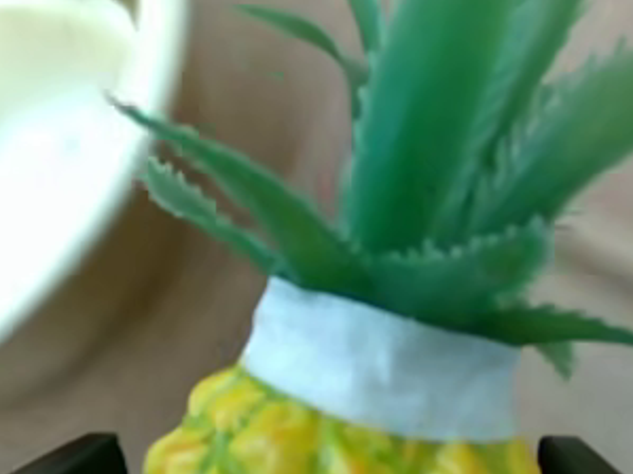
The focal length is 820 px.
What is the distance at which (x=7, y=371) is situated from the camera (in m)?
0.191

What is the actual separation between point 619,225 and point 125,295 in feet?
0.394

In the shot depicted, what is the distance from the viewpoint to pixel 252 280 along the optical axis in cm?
21.0

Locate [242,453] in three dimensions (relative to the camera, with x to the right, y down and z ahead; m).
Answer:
(-0.008, 0.024, 0.092)

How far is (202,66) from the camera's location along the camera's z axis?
0.236 metres

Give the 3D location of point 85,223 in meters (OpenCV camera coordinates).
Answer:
(-0.037, -0.002, 0.139)

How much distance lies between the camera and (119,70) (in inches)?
9.19

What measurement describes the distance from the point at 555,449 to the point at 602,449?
6.6 cm

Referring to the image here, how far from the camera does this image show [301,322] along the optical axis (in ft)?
0.323

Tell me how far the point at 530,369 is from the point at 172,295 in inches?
3.59

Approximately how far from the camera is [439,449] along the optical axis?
93 mm

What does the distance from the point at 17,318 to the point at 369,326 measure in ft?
0.220

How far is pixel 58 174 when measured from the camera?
0.226m

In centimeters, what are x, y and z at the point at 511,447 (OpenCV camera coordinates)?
(2.4, 2.6, 9.9)

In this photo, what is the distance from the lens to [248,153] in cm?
22.3

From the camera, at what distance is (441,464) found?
0.300 feet
